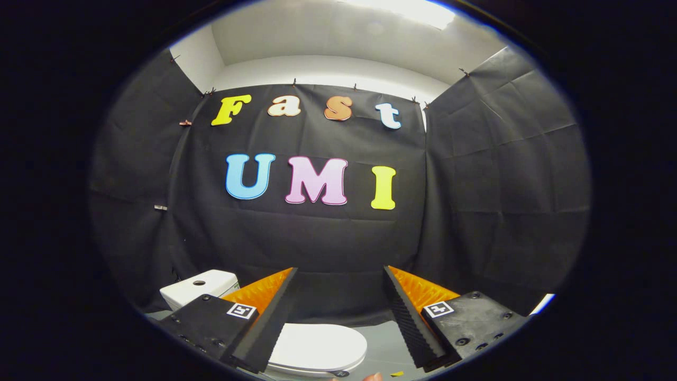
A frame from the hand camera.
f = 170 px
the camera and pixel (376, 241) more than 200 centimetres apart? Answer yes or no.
No.
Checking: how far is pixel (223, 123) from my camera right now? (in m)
0.952
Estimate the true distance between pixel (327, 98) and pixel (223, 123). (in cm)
85.1
